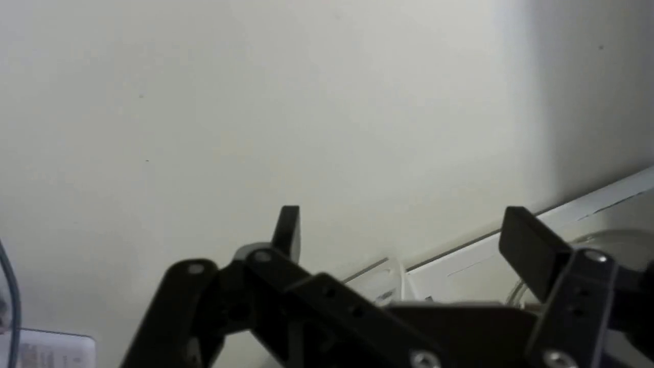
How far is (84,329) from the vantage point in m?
0.573

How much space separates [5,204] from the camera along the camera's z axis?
1.629 ft

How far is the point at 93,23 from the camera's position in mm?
432

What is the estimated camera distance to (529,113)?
1.612 ft

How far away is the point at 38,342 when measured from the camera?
1.846 ft

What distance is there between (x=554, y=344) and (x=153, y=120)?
0.492m

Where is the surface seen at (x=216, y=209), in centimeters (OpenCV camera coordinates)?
(-15.7, 3.3, 51.6)

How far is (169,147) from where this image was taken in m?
0.483

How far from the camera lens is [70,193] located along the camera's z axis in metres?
0.498

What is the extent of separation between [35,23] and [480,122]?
0.547 meters

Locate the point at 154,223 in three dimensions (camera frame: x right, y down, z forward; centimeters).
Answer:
(-24.3, 5.3, 51.9)

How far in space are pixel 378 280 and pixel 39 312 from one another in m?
0.502

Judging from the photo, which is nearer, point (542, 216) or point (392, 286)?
point (392, 286)

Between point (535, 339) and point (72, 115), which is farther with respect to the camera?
point (72, 115)

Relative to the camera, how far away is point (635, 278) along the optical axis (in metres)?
0.114

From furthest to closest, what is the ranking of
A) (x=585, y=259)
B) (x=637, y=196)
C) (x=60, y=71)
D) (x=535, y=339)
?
(x=637, y=196), (x=60, y=71), (x=585, y=259), (x=535, y=339)

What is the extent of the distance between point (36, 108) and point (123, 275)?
0.248 metres

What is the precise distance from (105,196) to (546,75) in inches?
23.45

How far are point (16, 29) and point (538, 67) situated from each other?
0.624m

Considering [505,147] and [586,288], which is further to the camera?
[505,147]

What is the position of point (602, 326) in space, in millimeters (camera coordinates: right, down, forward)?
(59, 31, 81)

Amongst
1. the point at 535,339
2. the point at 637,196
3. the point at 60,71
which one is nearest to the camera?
the point at 535,339

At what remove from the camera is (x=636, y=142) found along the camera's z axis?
51.0 cm
